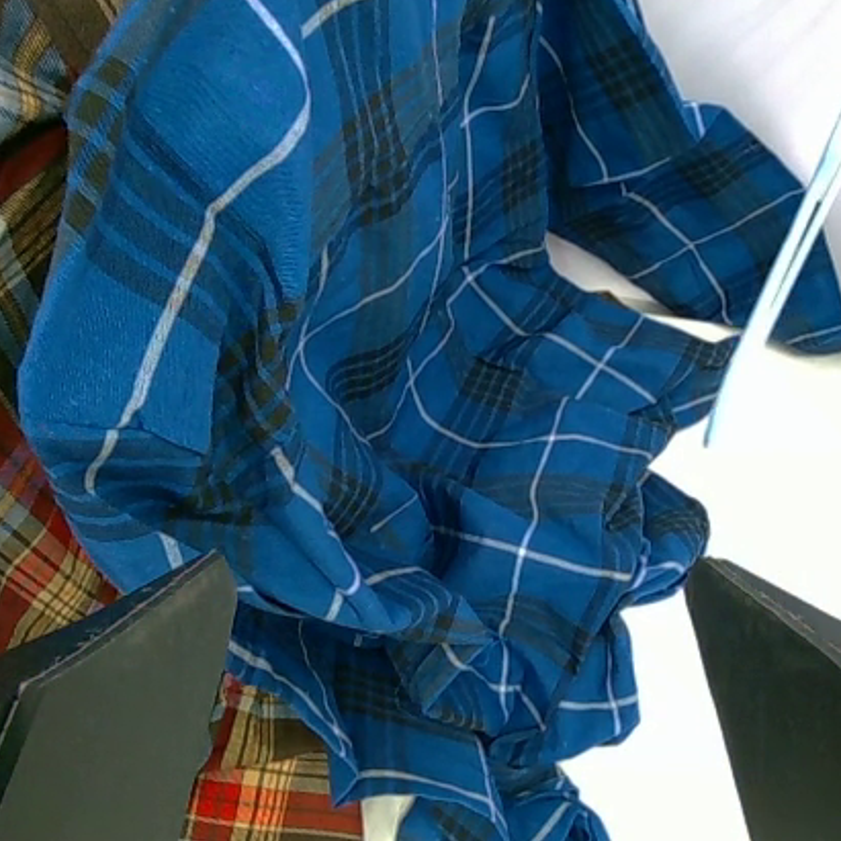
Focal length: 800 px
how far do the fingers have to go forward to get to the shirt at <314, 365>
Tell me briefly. The shirt at <314, 365> is 19.8 cm ahead.
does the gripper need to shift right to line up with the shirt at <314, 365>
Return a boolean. false
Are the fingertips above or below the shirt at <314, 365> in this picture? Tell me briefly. In the picture, the fingertips are below the shirt at <314, 365>.
